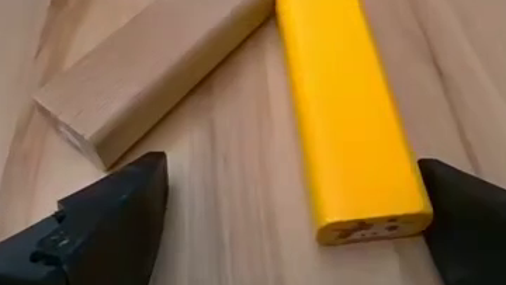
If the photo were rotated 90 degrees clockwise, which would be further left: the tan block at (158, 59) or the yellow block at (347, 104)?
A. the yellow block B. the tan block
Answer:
A
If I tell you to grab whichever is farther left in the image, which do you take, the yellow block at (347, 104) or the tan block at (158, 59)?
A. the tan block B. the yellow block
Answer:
A
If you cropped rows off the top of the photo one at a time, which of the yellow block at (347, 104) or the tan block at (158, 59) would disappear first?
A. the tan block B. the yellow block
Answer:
A
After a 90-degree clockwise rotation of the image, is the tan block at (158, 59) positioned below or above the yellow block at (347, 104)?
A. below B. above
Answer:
B
